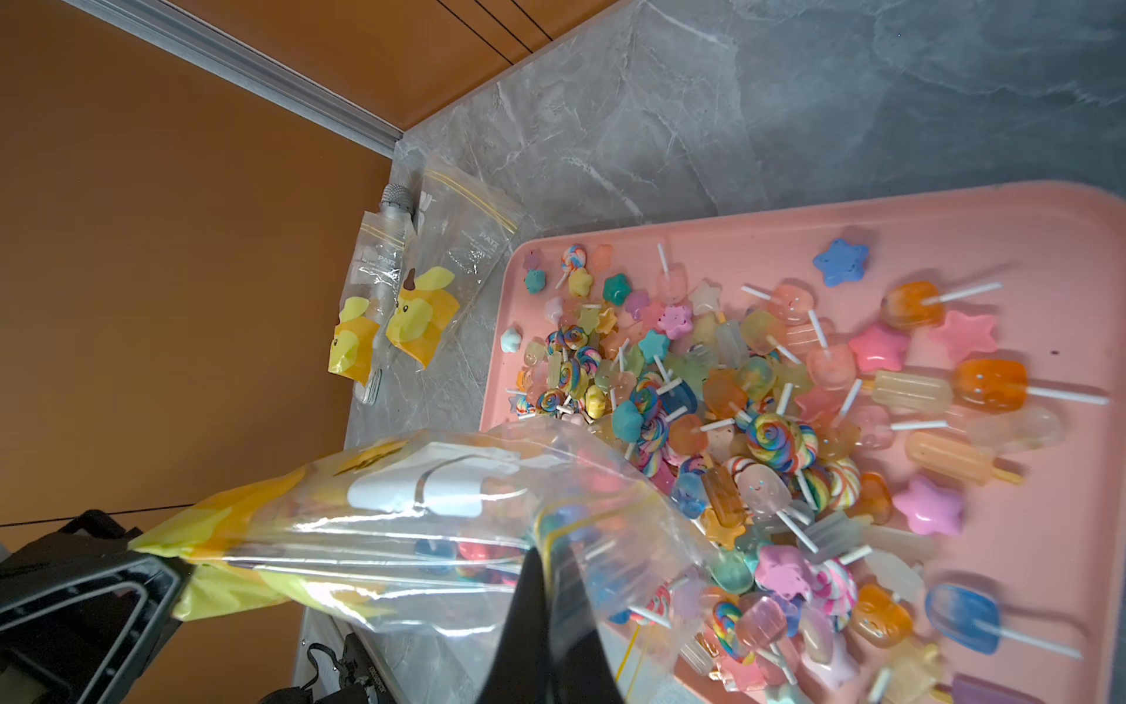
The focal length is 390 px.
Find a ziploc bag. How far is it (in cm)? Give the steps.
Location: (467, 216)
Edge pixels: (404, 351), (479, 180)
Apparent span = sqrt((479 - 404)^2 + (351 - 180)^2) = 187 px
True span: about 19.8 cm
Distance = focal length * true span / apparent span = 390 * 19.8 / 187 = 41.3 cm
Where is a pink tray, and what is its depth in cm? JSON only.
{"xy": [952, 247], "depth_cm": 18.6}
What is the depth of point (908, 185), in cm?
20.5
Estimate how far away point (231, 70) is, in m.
0.569
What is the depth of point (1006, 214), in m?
0.175
